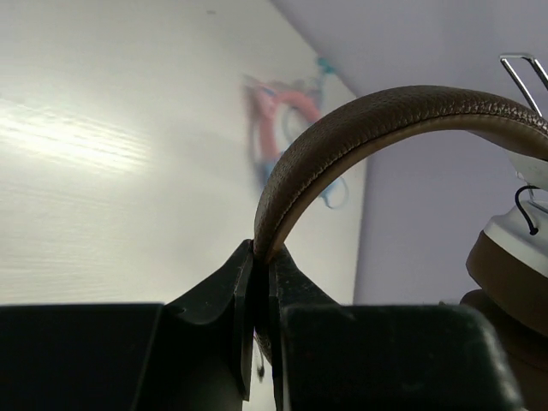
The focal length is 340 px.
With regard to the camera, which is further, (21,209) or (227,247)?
(227,247)

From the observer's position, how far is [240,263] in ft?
0.368

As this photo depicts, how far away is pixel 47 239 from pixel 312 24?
20.74 inches

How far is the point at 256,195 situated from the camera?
51.5 centimetres

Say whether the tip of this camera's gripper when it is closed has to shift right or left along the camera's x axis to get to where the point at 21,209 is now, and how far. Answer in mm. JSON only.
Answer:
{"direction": "left", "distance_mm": 198}

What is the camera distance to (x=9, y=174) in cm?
25.7

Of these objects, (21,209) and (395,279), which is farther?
(395,279)

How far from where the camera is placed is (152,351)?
3.8 centimetres

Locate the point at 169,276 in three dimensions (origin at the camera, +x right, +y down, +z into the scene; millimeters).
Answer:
(-124, 77, 388)

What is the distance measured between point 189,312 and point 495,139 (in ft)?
0.364

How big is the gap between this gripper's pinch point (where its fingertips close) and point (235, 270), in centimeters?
4.5

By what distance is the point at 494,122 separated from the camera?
0.343 feet

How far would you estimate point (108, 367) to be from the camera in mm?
30

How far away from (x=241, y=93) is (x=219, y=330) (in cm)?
46.0

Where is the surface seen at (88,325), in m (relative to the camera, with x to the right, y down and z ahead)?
(-0.019, 0.011, 0.033)

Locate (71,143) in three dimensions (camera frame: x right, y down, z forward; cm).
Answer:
(-18.1, -5.9, 29.3)

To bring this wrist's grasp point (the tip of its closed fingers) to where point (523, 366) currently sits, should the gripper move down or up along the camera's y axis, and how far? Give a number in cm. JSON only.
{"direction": "down", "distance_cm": 5.5}

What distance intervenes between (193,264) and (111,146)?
16.9 cm

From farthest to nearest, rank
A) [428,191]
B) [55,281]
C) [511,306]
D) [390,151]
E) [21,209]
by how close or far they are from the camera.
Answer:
[390,151] > [428,191] > [55,281] > [21,209] > [511,306]

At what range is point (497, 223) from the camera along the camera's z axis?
0.163m

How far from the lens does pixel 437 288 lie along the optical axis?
787 millimetres

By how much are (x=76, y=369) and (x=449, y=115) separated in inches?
4.36

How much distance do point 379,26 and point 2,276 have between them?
0.617 metres

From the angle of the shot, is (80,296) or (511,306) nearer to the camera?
(511,306)

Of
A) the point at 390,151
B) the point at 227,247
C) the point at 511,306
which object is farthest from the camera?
the point at 390,151

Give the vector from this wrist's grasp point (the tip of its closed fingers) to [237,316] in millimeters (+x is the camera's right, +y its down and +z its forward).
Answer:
(-3, 9, -71)

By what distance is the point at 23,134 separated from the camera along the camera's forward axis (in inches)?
10.37
